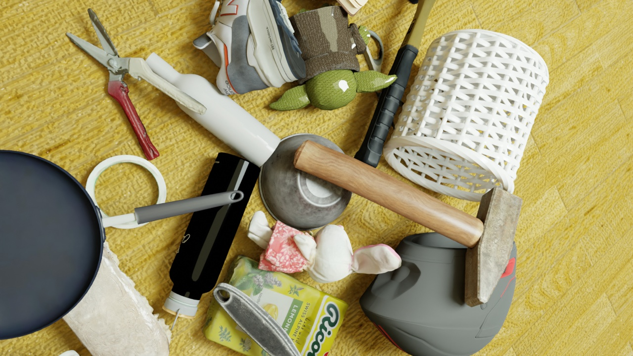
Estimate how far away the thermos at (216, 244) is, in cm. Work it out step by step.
Edge pixels: (240, 158), (176, 317)
Actual size parallel to the image plane ≈ 22.3 cm
Size in pixels = √((240 − 176)² + (317 − 158)²) = 171 px
Focal length ≈ 450 px
Distance = focal length × actual size / size in pixels = 450 × 22.3 / 171 = 58.7 cm
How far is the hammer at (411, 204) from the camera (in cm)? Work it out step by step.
Edge pixels: (303, 142), (492, 293)
Actual size parallel to the image plane ≈ 31.2 cm
Size in pixels = √((492 − 303)² + (293 − 142)²) = 242 px
Distance = focal length × actual size / size in pixels = 450 × 31.2 / 242 = 58.0 cm
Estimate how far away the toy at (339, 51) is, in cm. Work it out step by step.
Edge pixels: (270, 106), (395, 75)
Actual size parallel to the image plane ≈ 18.5 cm
Size in pixels = √((395 − 270)² + (106 − 75)²) = 129 px
Distance = focal length × actual size / size in pixels = 450 × 18.5 / 129 = 64.5 cm
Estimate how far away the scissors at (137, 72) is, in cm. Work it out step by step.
Edge pixels: (90, 8), (193, 111)
Actual size parallel to the image plane ≈ 18.3 cm
Size in pixels = √((193 − 90)² + (111 − 8)²) = 146 px
Distance = focal length × actual size / size in pixels = 450 × 18.3 / 146 = 56.4 cm
